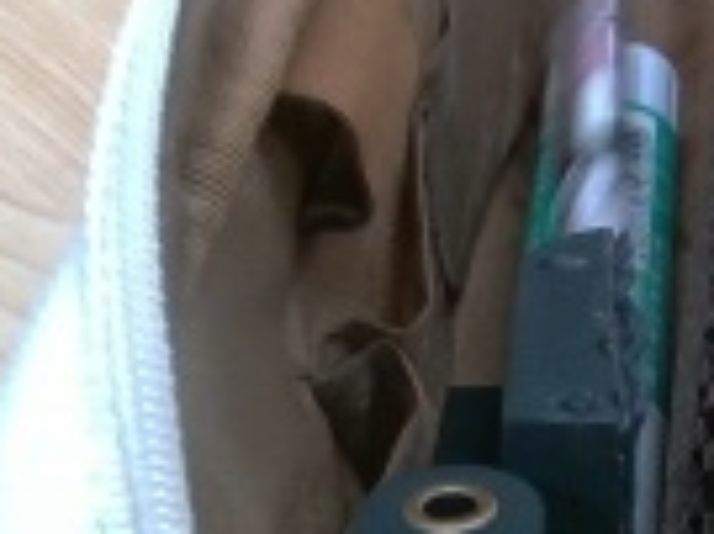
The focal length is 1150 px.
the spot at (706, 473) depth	10 cm
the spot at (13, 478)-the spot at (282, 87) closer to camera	The spot at (13, 478)
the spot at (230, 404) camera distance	10 cm
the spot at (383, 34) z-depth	12 cm
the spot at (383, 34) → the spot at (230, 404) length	4 cm
